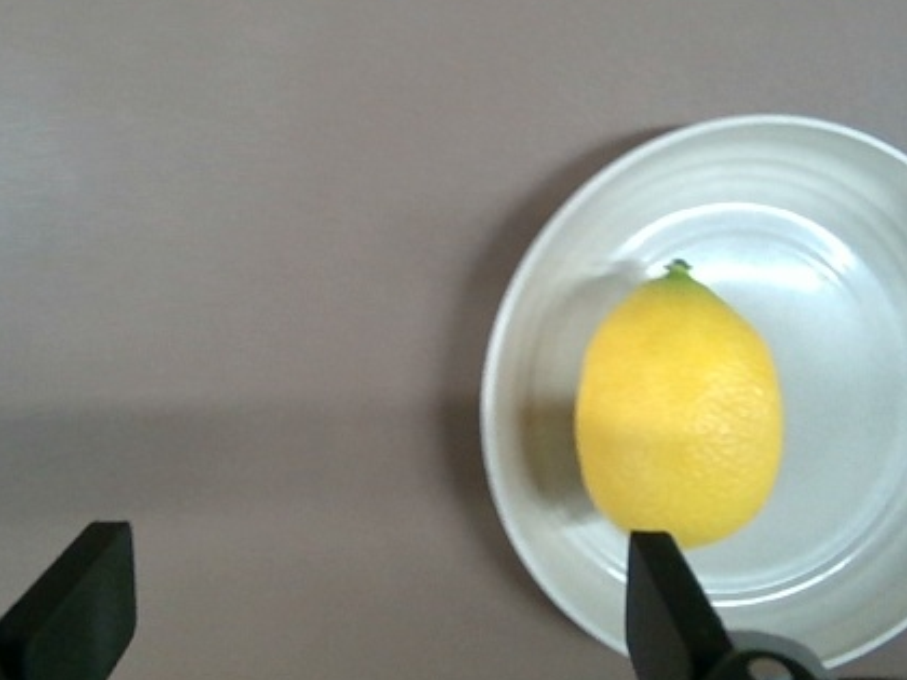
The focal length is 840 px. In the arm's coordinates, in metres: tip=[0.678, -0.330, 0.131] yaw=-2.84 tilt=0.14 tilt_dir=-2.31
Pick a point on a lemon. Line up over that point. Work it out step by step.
Lemon: at (679, 411)
Where the gripper would land: (360, 422)
Error right in the picture ≈ 0.091 m
Error up in the picture ≈ 0.013 m
Picture right, in the arm's axes = (cos(yaw), sin(yaw)) = (cos(-2.84), sin(-2.84)) = (-0.955, -0.297)
Picture up, in the arm's axes = (-sin(yaw), cos(yaw)) = (0.297, -0.955)
Move = error right × picture right + error up × picture up = 0.091 × (-0.955, -0.297) + 0.013 × (0.297, -0.955) = (-0.083, -0.039) m
New position = tip + move = (0.678, -0.330) + (-0.083, -0.039) = (0.595, -0.369) m
Distance to move = √((-0.083)² + (-0.039)²) = 0.092 m
Lined up already (within 0.02 m)? 0.092 ≥ 0.02, so no
